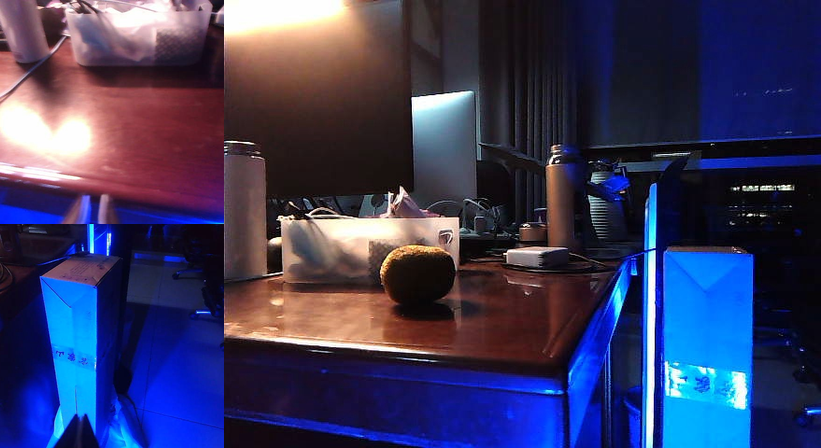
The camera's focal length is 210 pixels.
Q1. What is the projected distance from the fingertips to the tall carton @ (81, 331) along the approach direction? Answer in inches. Format: JSON
A1. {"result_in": 12.3}

